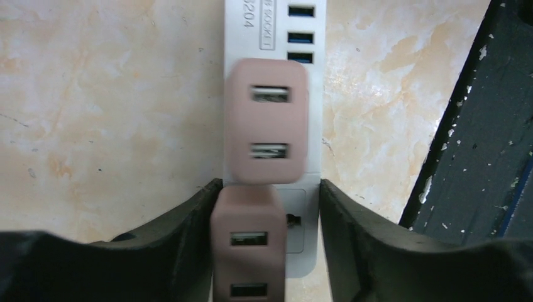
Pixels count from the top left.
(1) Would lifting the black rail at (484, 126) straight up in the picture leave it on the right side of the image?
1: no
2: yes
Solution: 2
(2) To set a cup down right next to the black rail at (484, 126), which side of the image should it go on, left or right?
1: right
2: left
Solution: 1
